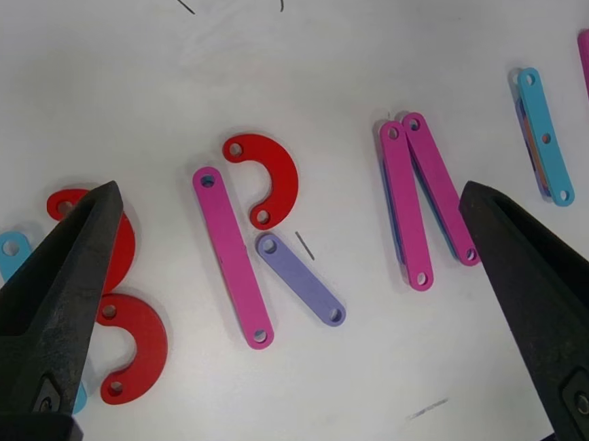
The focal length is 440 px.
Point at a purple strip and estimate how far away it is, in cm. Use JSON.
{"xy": [300, 278], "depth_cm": 31.5}
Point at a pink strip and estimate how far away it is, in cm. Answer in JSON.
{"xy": [232, 255], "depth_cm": 29.9}
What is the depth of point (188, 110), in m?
0.30
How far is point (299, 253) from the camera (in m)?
0.32
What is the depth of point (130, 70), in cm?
29.2
